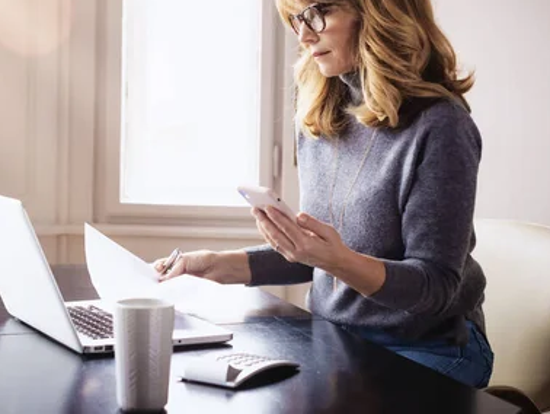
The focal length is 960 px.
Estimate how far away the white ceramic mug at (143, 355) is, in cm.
116.5
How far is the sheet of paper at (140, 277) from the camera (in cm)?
167.3
